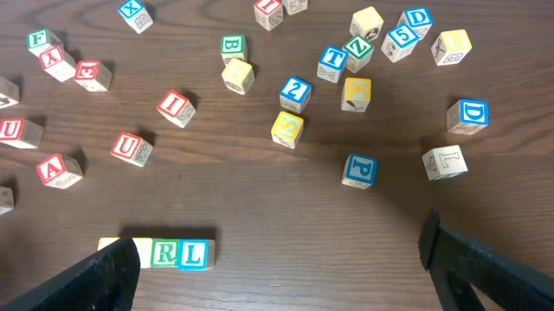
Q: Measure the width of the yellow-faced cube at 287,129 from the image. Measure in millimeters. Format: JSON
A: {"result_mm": 33}
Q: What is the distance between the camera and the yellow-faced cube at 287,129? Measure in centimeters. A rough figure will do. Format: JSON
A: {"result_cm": 33}
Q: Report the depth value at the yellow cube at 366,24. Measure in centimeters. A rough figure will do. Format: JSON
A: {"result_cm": 36}
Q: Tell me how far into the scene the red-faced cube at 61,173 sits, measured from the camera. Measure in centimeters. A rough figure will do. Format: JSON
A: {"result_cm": 33}
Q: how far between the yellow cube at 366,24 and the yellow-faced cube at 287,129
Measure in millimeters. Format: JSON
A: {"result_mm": 179}
